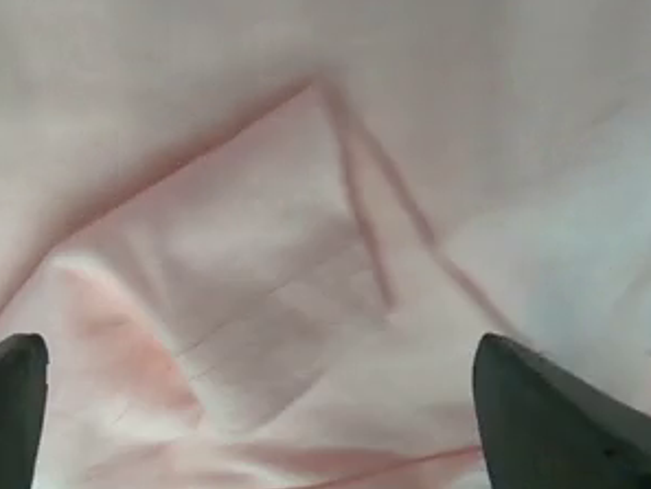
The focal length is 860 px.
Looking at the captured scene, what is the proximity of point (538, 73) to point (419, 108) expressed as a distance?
27mm

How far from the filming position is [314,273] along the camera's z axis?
0.21 meters

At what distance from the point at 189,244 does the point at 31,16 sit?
0.208ft

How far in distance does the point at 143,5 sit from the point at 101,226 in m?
0.05

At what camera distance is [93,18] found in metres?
0.17

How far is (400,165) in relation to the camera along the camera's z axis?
0.20m

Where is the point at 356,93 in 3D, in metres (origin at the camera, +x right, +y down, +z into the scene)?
(0.006, -0.033, 0.188)

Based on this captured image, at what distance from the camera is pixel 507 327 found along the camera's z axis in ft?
0.76

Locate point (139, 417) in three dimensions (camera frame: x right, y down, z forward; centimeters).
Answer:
(-5.1, 4.8, 23.3)

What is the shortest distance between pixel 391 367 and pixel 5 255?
0.10 metres

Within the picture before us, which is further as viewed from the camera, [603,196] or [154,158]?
[603,196]

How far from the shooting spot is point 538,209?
0.694 ft

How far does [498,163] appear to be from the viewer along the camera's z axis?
202 mm

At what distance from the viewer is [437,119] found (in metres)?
0.19

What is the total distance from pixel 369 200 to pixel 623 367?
3.80 inches

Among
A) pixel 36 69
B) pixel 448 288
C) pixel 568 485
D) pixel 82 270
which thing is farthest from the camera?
pixel 448 288

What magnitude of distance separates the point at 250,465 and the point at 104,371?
0.06 m

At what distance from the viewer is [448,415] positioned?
248 mm

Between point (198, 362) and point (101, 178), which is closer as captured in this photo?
point (101, 178)

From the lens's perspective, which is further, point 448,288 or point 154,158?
point 448,288

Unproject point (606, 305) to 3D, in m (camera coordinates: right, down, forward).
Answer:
(0.074, 0.016, 0.233)

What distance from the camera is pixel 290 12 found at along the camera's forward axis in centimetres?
17.5

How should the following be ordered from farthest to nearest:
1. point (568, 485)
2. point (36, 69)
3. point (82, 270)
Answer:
point (82, 270) > point (36, 69) > point (568, 485)
